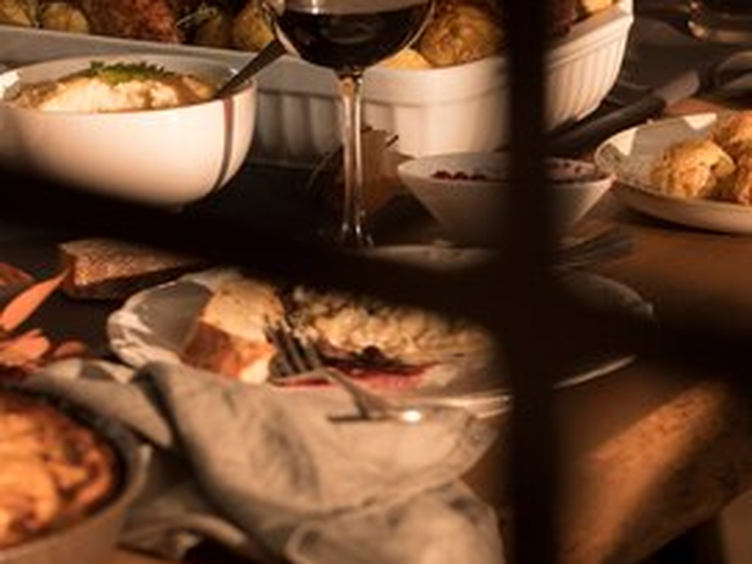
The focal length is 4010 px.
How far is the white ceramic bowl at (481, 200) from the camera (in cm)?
176.2
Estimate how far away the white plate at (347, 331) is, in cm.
165.7
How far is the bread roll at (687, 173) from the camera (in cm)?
182.1
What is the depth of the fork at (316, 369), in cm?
162.4
